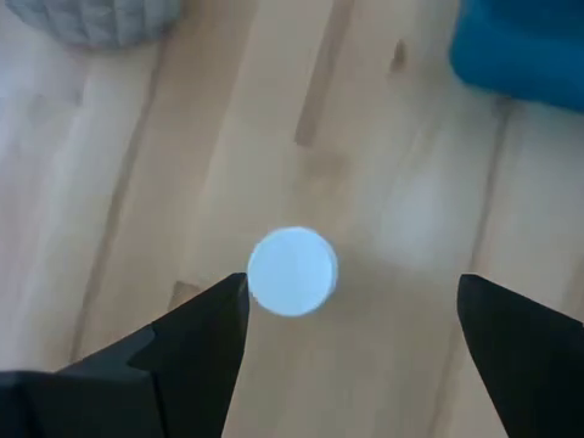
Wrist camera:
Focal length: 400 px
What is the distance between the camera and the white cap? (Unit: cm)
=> Approximately 16.3 cm.
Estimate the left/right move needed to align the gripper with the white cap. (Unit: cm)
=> Probably 2.2 cm left.
